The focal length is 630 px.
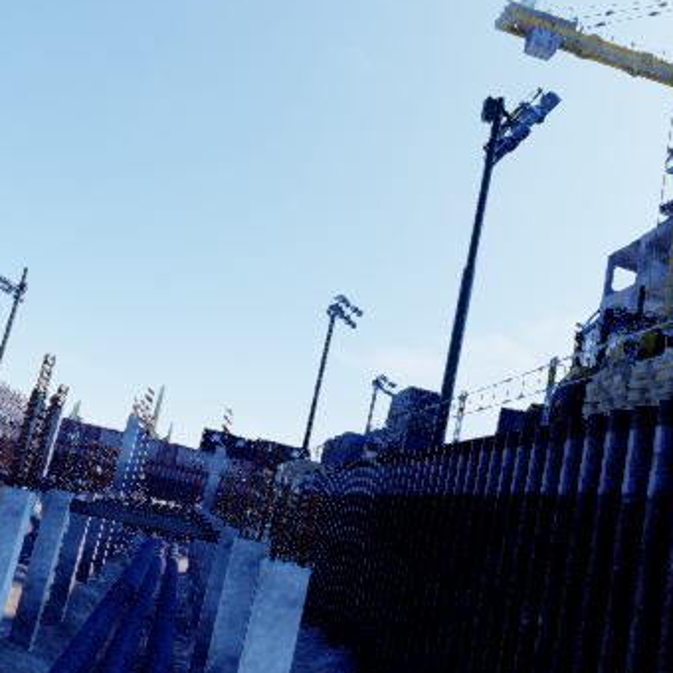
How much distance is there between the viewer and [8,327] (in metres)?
45.6

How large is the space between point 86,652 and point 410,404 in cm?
1308

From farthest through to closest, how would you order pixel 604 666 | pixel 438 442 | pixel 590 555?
pixel 438 442 > pixel 590 555 > pixel 604 666

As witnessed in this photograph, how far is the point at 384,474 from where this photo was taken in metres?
19.2

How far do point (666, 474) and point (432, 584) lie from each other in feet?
22.7

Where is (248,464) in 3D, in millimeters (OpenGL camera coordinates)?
(-9343, -13676, -64243)

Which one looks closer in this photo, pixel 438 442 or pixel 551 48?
pixel 438 442

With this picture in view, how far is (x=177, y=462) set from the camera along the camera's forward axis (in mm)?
62574

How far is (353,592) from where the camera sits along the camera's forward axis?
1902 cm

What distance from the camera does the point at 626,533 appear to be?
858 centimetres

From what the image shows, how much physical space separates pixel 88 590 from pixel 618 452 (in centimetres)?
2213

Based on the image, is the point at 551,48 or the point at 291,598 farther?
the point at 551,48

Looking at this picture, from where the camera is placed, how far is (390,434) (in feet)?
68.3

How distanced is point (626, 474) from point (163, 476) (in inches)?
2214

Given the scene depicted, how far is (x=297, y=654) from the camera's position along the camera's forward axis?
18773 mm

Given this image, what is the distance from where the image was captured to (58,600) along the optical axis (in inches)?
804

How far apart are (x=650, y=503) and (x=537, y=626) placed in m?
3.05

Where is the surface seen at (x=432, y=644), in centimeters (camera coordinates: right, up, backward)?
(201, -659, -1291)

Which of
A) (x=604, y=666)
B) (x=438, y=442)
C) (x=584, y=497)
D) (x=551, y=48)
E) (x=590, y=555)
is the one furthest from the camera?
(x=551, y=48)

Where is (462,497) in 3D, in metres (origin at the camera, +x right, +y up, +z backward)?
(2.65, -3.55, -13.52)

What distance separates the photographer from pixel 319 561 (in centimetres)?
2390

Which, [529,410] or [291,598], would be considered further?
[529,410]

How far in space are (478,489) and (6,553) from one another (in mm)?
9706
